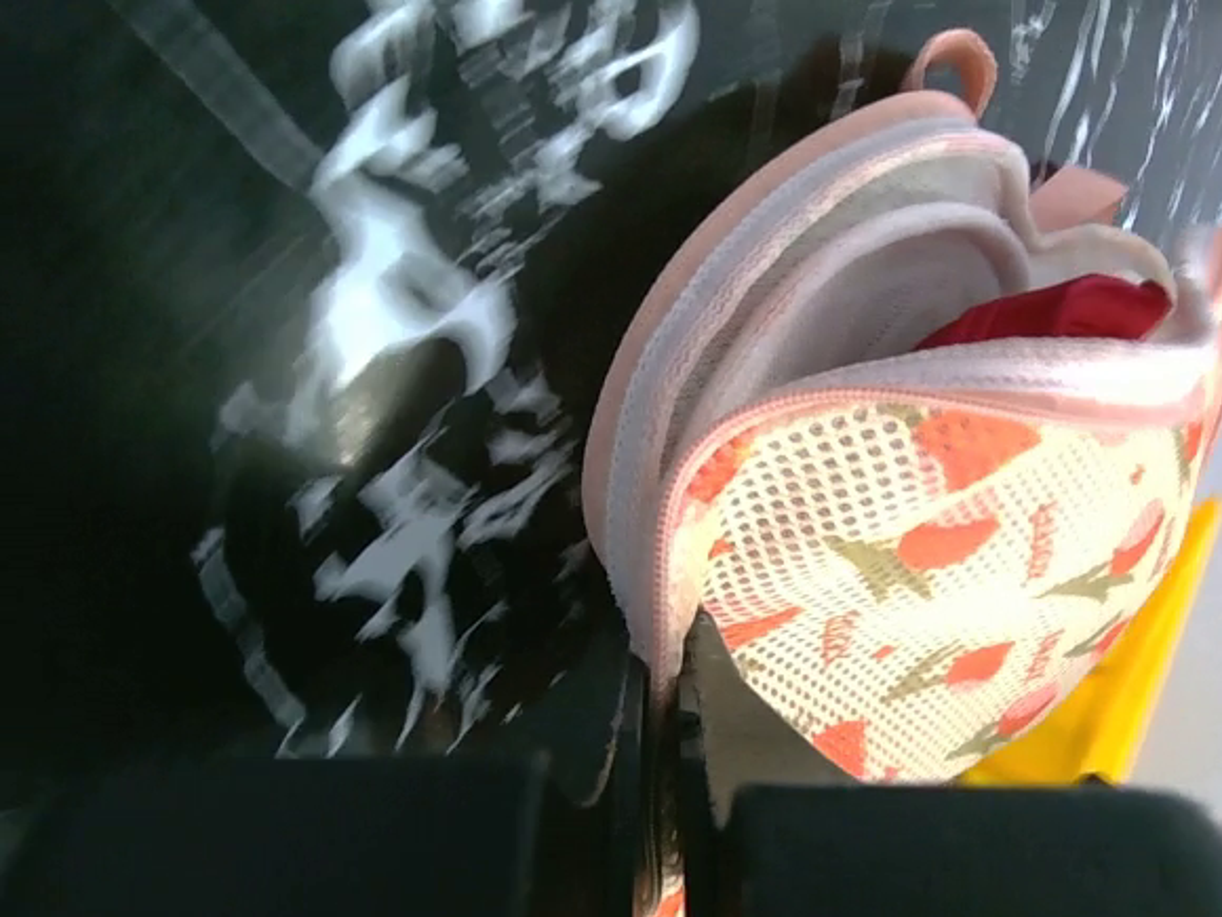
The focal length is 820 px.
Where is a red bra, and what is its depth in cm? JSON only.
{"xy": [1048, 315], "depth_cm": 14.6}
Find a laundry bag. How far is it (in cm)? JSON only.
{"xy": [949, 549], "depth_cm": 14.3}
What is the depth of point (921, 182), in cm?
14.5
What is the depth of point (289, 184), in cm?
8.7
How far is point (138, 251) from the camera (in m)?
0.08
